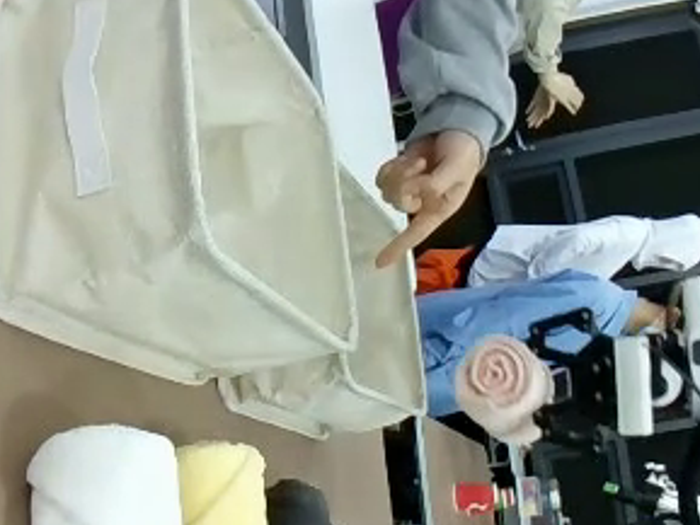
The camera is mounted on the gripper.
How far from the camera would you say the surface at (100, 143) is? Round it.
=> 18 inches
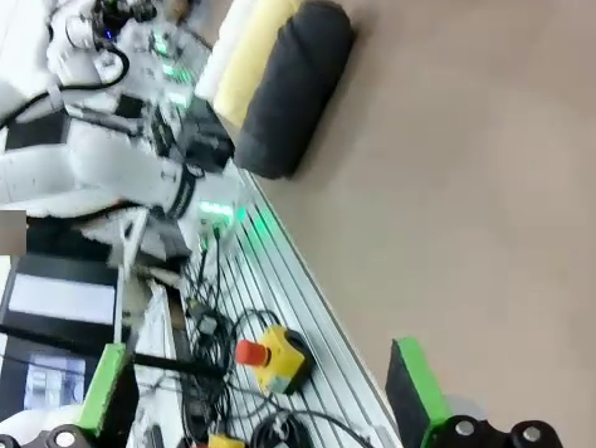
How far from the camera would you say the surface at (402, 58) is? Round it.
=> 16 inches
